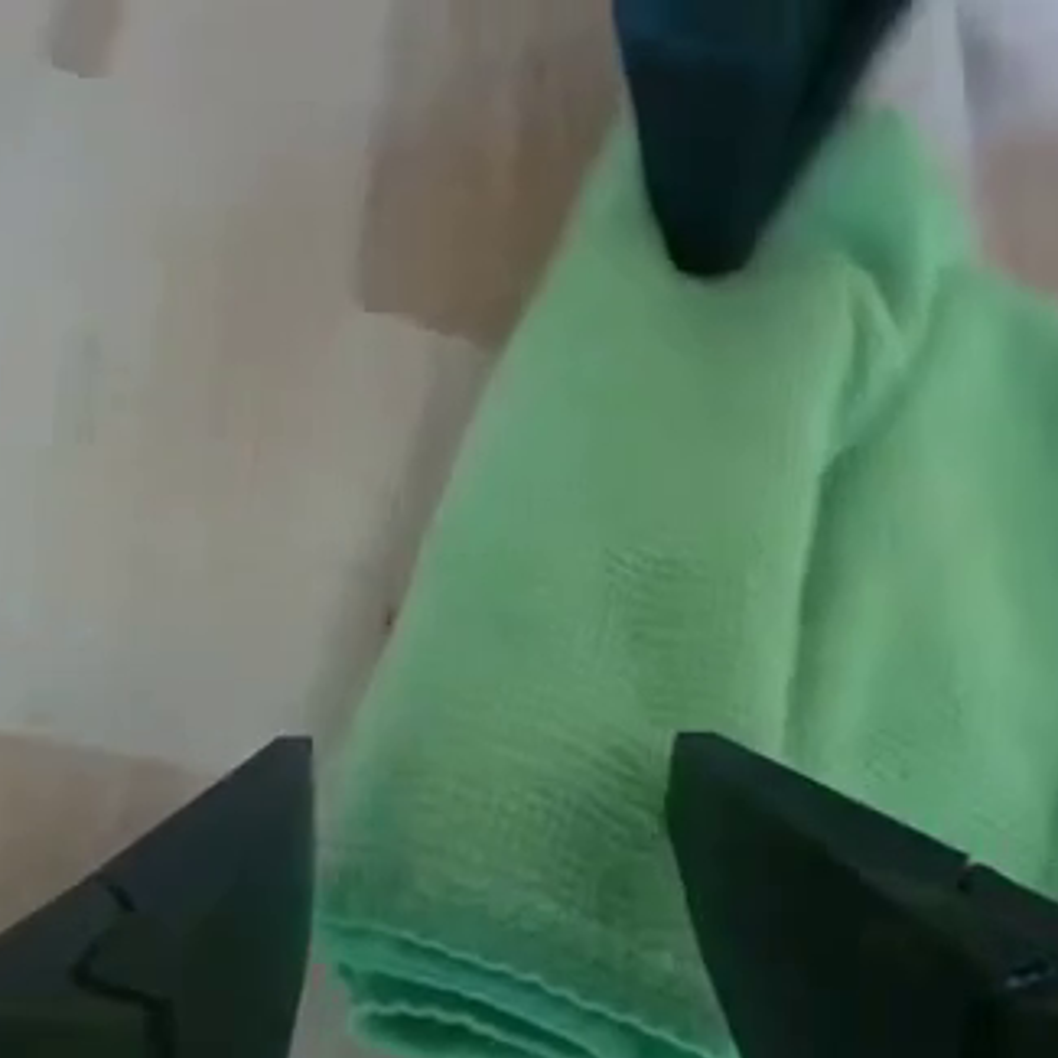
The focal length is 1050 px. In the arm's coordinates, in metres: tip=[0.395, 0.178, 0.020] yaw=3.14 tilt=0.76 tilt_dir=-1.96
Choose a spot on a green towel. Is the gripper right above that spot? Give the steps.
Green towel: at (786, 542)
Where the gripper would land: (435, 787)
Gap right in the image: about 0.052 m
Gap up in the image: about 0.036 m
Image right, in the arm's axes = (cos(yaw), sin(yaw)) = (cos(3.14), sin(3.14)) = (-1.000, 0.002)
Image up, in the arm's axes = (-sin(yaw), cos(yaw)) = (-0.002, -1.000)
Move = gap right * image right + gap up * image up = 0.052 * (-1.000, 0.002) + 0.036 * (-0.002, -1.000) = (-0.052, -0.036) m
Goal = tip + move = (0.395, 0.178) + (-0.052, -0.036) = (0.343, 0.142) m
Length of the move = sqrt((-0.052)^2 + (-0.036)^2) = 0.063 m
Lined up (within 0.02 m)? 0.063 >= 0.02, so no
